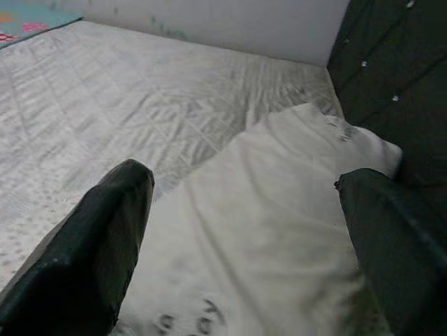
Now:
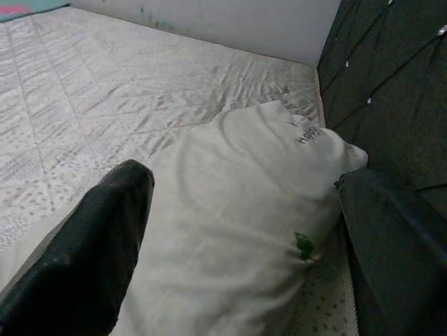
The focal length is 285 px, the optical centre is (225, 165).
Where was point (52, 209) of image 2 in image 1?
hidden
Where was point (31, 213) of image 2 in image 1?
hidden
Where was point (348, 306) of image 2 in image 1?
hidden
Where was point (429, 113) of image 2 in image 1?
out of view
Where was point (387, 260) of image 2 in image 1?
on the gripper
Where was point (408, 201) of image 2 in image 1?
on the gripper
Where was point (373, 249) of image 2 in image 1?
on the gripper
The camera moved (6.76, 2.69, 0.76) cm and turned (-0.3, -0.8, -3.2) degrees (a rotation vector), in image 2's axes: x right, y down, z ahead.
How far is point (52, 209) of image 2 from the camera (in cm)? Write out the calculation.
In image 1: hidden, so can't triangulate
Depth by eye ≈ 49.9 cm
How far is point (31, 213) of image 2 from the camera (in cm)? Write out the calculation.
In image 1: hidden, so can't triangulate
Depth by eye ≈ 48.6 cm
